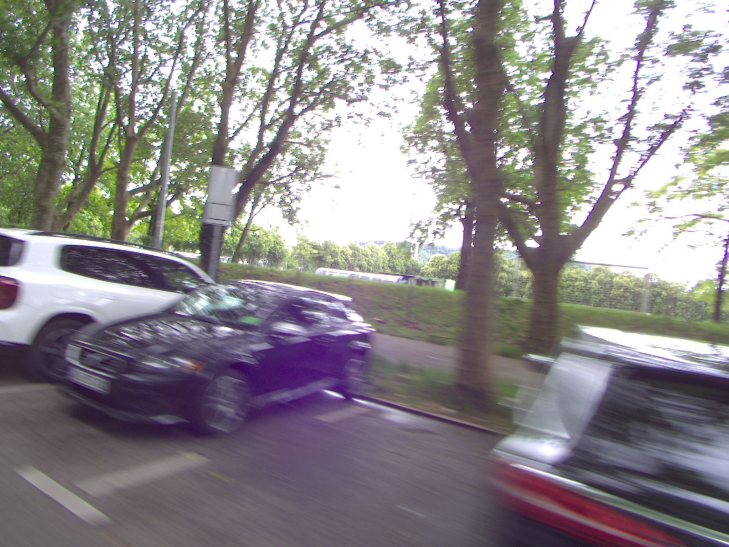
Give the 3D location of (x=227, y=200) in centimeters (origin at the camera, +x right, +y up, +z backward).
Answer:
(-302, 153, -979)

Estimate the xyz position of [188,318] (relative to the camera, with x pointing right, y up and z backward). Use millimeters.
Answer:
(-1871, -465, -4695)

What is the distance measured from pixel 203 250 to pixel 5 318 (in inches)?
602

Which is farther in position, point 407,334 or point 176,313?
point 407,334

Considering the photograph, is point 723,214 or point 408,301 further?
point 723,214

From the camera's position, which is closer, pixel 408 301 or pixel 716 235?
pixel 408 301

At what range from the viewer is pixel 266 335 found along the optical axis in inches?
187

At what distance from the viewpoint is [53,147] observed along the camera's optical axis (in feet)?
43.6

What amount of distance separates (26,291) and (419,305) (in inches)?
612

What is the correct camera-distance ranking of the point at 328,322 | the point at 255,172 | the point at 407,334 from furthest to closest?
the point at 255,172, the point at 407,334, the point at 328,322

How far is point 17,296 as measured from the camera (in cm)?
455

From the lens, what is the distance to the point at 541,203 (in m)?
13.0

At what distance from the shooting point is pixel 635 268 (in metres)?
19.0

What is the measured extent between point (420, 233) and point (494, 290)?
29560mm

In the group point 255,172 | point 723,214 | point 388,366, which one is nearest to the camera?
point 388,366

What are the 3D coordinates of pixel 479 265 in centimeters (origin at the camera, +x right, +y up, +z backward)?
(165, 11, -658)

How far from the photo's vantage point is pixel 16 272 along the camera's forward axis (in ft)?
15.3

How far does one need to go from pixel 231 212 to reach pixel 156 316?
5246 mm

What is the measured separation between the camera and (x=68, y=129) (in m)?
13.6

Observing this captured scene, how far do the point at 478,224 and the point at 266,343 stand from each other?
3624 millimetres

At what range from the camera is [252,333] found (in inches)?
183

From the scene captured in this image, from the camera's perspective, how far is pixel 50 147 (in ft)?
43.5

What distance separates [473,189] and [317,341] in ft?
10.9
